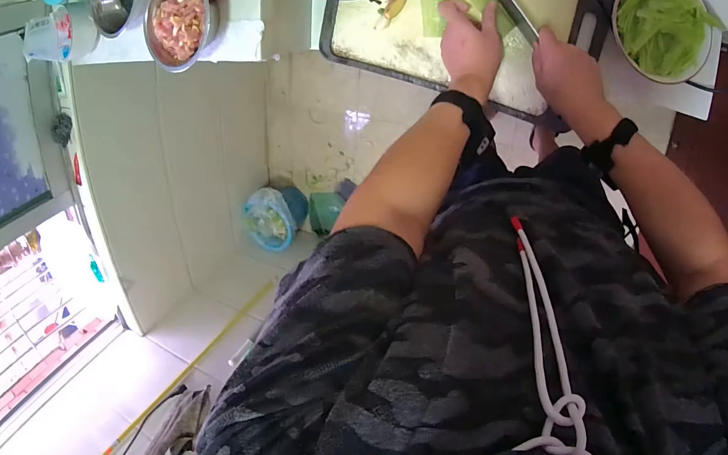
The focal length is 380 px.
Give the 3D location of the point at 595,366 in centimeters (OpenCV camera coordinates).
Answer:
(14.8, 9.4, 20.0)

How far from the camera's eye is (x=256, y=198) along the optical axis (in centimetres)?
143.8

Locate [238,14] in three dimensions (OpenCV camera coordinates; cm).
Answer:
(-17.7, -29.1, 44.4)

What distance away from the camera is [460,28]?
0.420 metres

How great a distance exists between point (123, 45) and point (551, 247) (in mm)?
752

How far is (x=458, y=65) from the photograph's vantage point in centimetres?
43.4

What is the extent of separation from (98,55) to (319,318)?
2.437 ft

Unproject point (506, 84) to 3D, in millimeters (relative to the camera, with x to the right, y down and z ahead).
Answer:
(209, -204, 496)

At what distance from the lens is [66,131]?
711 millimetres

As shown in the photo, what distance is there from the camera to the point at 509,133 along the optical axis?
3.935ft

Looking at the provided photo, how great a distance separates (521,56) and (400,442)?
0.510m

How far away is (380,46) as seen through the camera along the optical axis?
54.1 centimetres

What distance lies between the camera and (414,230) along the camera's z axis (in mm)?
341

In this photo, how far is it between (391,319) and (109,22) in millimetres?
653

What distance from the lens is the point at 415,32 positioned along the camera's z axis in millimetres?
505

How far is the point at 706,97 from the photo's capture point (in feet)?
1.239
